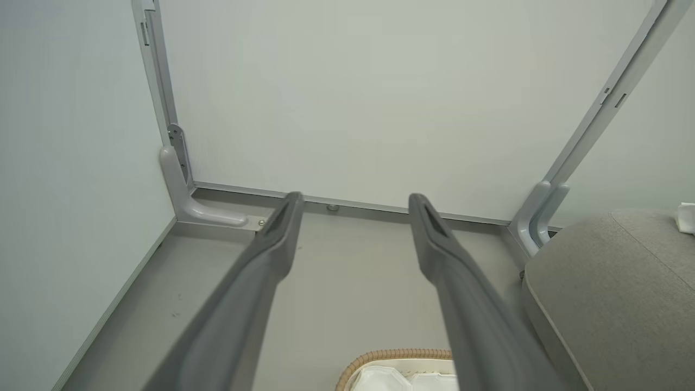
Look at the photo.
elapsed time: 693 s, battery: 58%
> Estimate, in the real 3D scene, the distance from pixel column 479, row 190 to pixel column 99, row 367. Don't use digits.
ninety-six centimetres
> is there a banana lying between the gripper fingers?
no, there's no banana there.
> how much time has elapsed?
693 s
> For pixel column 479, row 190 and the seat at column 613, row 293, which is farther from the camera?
pixel column 479, row 190
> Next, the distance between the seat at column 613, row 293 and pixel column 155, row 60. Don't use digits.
ninety-eight centimetres
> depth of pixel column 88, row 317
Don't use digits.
thirty-nine centimetres
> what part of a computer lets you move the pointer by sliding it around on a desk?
the mouse
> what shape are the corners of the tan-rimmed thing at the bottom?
its corners are rounded.
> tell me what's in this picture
two dark grey gripper fingers reach over a plain grey floor closed in by white panels, with a padded grey piece on the right and a tan-rimmed container at the bottom.
